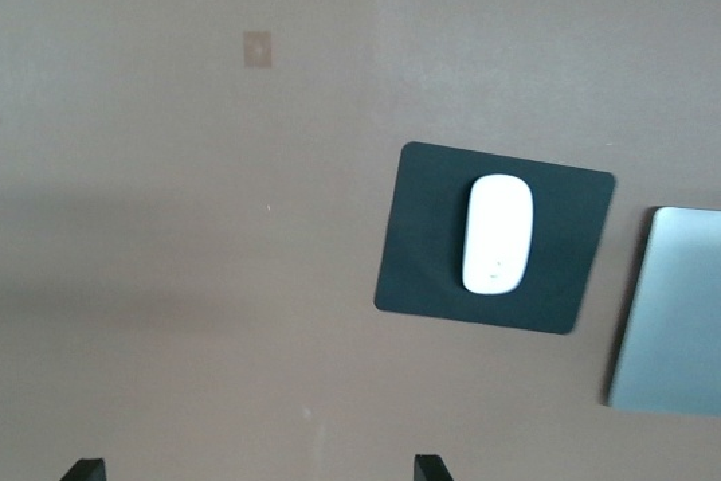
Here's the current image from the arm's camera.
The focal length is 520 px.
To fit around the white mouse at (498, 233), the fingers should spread 6.1 centimetres.
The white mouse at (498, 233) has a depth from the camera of 47.3 centimetres.
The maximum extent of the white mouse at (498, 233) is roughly 11.1 centimetres.
